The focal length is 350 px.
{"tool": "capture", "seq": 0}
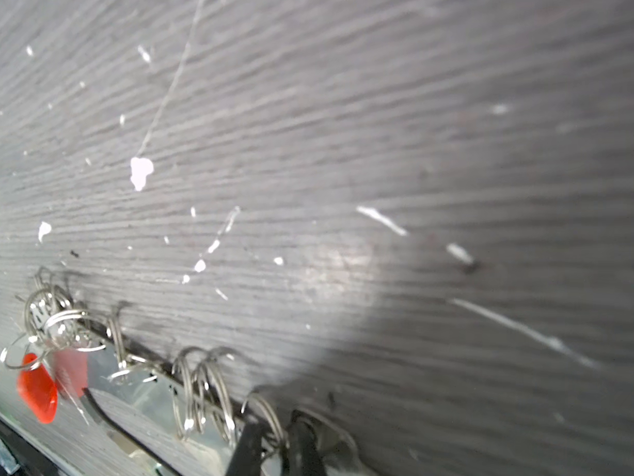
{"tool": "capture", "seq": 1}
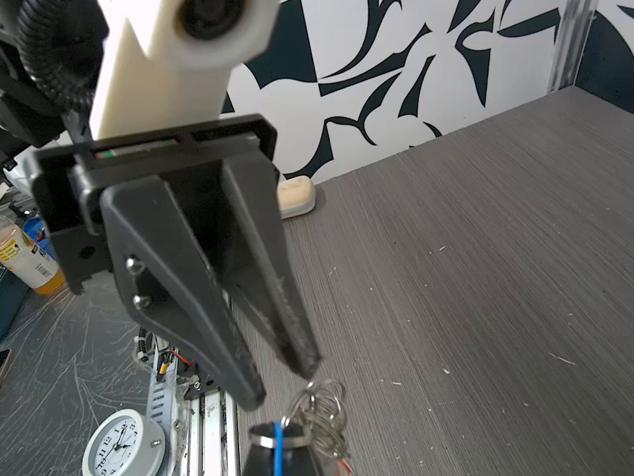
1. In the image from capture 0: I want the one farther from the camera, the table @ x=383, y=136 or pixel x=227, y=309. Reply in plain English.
Pixel x=227, y=309 is more distant.
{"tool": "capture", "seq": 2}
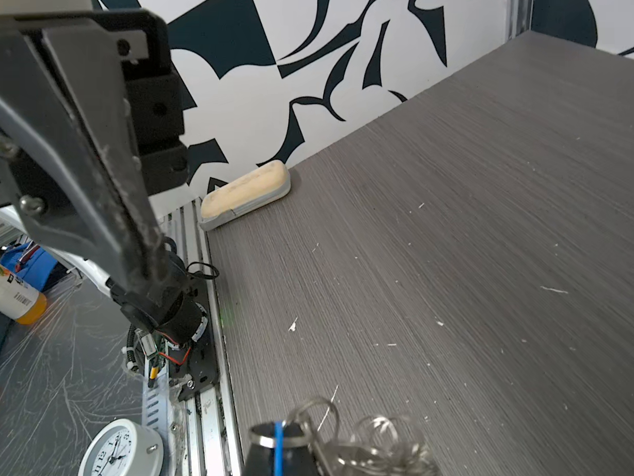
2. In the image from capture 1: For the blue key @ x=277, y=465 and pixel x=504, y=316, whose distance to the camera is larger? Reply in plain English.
Pixel x=504, y=316, it's more distant.
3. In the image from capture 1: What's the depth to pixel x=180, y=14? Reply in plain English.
Approximately 7.8 centimeters.
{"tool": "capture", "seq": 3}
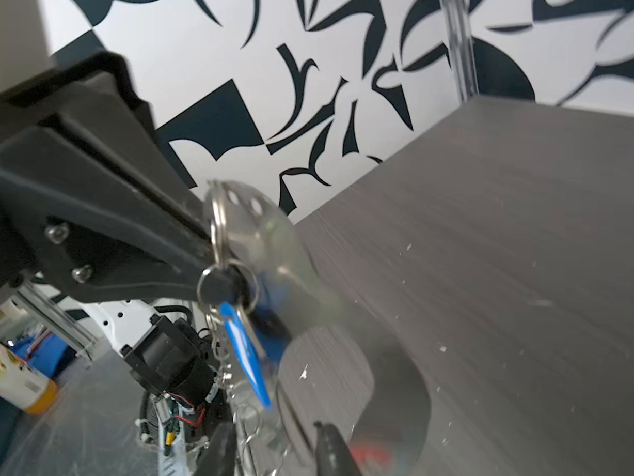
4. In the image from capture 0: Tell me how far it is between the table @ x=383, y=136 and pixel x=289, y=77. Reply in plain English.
approx 1.9 centimeters
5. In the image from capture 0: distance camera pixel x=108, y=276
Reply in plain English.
About 11.5 centimeters.
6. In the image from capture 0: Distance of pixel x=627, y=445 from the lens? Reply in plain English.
I'd estimate 5.9 centimeters.
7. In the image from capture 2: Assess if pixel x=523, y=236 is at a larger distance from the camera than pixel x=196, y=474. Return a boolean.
true
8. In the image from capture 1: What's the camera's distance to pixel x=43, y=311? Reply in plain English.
63.0 centimeters, roughly.
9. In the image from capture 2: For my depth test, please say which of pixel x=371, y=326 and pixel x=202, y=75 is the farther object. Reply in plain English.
Pixel x=202, y=75 is more distant.
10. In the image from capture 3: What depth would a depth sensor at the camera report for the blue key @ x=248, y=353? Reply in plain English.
The camera is 10.4 centimeters from the blue key @ x=248, y=353.
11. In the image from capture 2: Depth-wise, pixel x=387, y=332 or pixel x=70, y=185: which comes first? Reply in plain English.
It looks like pixel x=70, y=185 is nearer.
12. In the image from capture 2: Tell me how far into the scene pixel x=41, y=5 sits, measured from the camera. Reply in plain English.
Maybe 11.1 centimeters.
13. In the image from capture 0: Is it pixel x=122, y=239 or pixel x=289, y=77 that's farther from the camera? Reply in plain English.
Pixel x=122, y=239 is more distant.
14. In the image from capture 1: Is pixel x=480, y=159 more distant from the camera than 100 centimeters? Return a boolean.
false
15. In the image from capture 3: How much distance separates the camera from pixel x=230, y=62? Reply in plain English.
Roughly 63.6 centimeters.
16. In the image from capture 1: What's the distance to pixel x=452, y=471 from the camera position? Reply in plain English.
Close to 35.3 centimeters.
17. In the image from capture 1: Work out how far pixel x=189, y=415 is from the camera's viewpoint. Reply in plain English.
About 43.6 centimeters.
